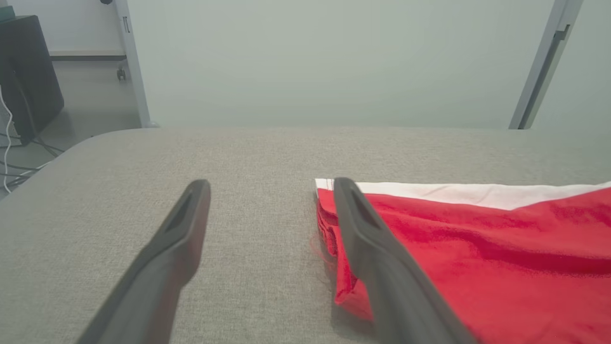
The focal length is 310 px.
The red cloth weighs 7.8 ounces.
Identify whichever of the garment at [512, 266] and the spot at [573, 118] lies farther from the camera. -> the spot at [573, 118]
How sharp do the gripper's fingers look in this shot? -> Blurry and out of focus
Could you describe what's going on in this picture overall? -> A gripper with two dark fingers reaches over a grey, fabric-like surface. A piece of red cloth with a white edge lies on the right side, partly behind one finger. Pale panels stand in the background, with a dark object and some cables at the left.
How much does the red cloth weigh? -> 7.8 ounces
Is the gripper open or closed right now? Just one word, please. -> Open
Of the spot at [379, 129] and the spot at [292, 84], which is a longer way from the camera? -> the spot at [292, 84]
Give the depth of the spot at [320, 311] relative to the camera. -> 9.1 inches
